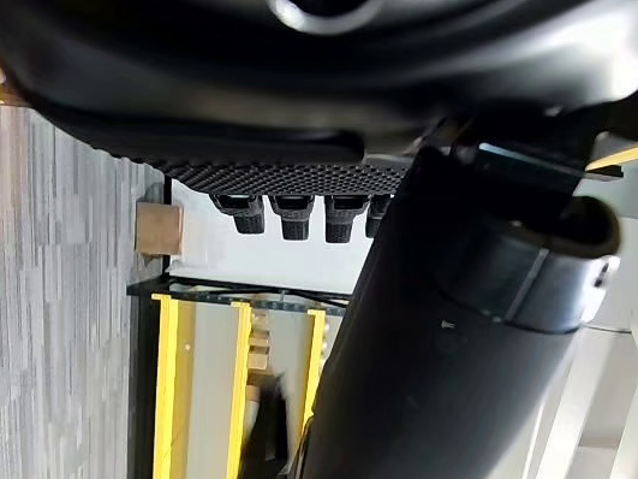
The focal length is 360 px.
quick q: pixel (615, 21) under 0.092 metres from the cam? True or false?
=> true
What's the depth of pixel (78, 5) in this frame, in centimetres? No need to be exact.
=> 5 centimetres
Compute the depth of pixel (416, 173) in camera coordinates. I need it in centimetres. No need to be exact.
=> 7 centimetres
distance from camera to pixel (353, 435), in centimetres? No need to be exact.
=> 8 centimetres
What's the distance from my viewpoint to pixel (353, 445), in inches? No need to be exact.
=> 3 inches
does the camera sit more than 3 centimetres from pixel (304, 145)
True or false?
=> true
